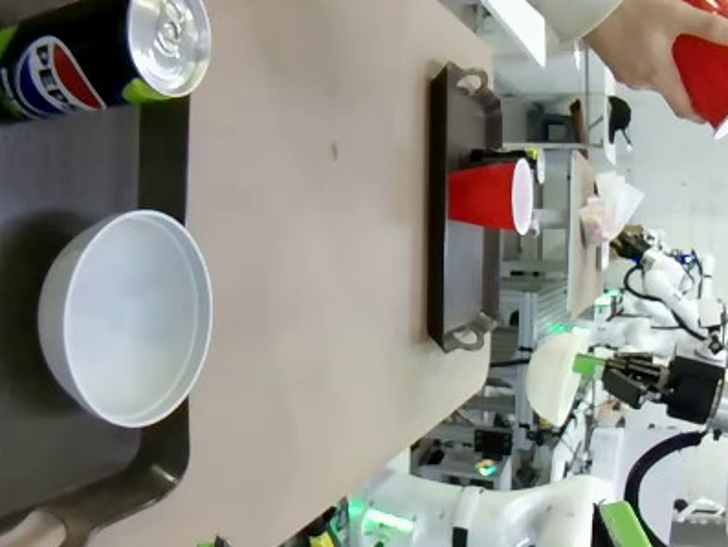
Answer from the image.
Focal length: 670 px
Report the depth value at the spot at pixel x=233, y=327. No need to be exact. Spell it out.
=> four hundred ninety-seven millimetres
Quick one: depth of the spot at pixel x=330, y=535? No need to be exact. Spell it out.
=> eight hundred sixty-eight millimetres
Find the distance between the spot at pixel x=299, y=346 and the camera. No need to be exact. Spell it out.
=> five hundred eighty-five millimetres
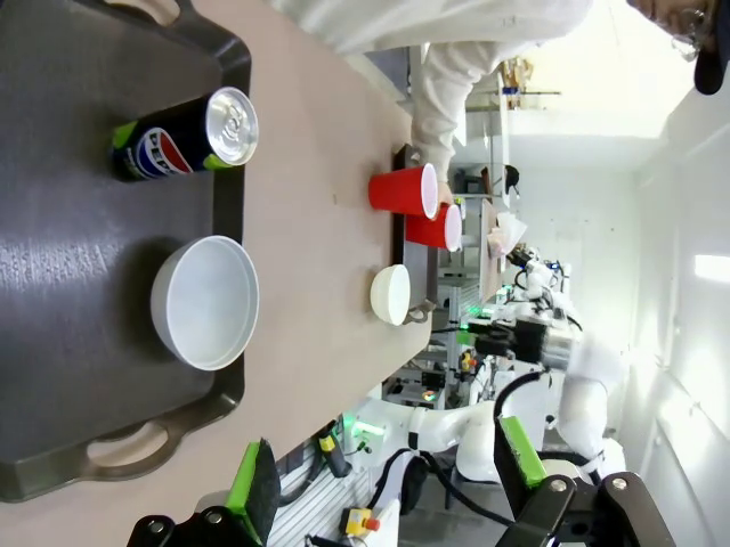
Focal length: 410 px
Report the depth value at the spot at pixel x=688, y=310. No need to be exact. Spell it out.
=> two thousand five hundred eighty-three millimetres
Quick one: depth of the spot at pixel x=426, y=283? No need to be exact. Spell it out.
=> one thousand ninety-nine millimetres
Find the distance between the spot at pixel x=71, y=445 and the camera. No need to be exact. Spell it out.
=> two hundred forty-three millimetres
